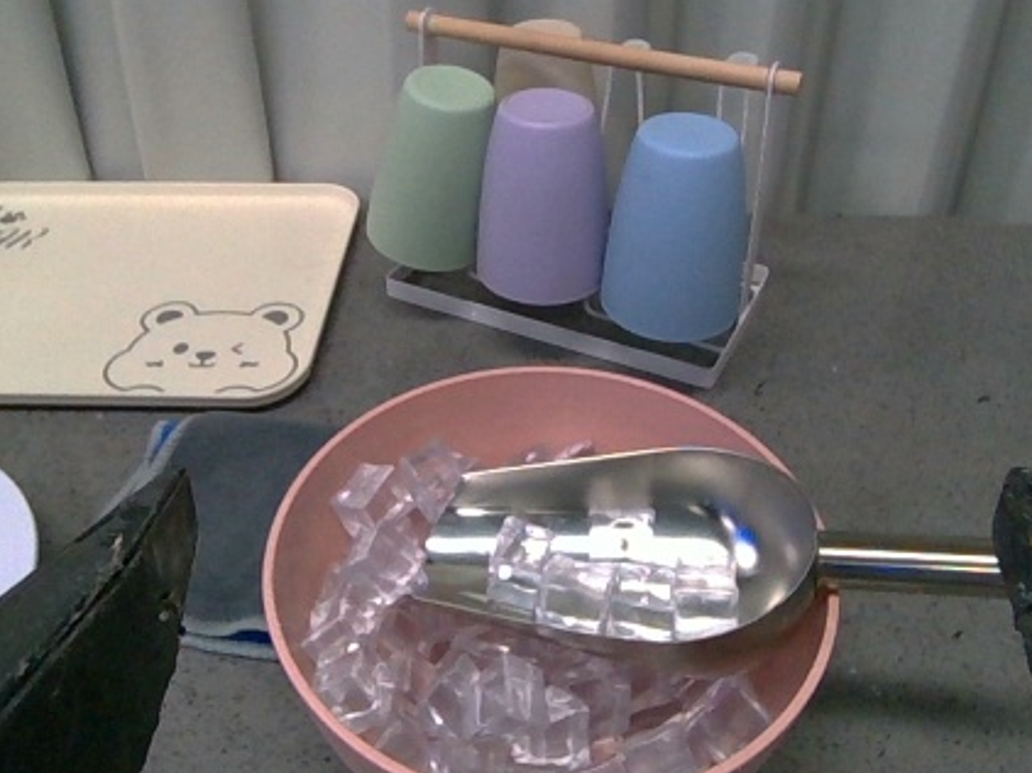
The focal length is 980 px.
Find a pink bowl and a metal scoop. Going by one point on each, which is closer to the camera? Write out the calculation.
Pink bowl: at (497, 414), depth ≈ 43.1 cm
Metal scoop: at (685, 505), depth ≈ 35.9 cm
Depths: 35.9 < 43.1
Closer: metal scoop
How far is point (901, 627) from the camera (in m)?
0.425
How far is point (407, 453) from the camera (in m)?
0.410
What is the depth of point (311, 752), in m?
0.378
